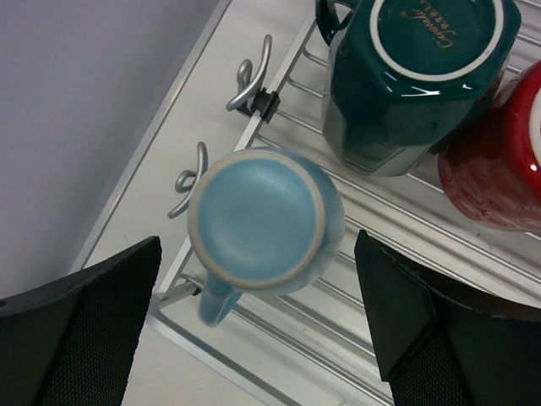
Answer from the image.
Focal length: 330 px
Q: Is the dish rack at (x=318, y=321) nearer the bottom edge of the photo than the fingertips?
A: yes
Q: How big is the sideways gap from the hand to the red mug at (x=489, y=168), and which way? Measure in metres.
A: right 0.113 m
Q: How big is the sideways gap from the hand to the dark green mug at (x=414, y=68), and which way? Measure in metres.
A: right 0.059 m
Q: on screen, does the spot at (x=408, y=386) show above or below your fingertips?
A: below
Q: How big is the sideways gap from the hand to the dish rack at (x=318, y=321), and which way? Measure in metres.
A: right 0.043 m
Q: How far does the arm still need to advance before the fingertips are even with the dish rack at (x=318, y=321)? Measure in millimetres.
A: 29 mm
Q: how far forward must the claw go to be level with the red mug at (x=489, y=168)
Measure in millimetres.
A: 39 mm
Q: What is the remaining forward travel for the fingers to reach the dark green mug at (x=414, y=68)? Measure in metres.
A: 0.037 m
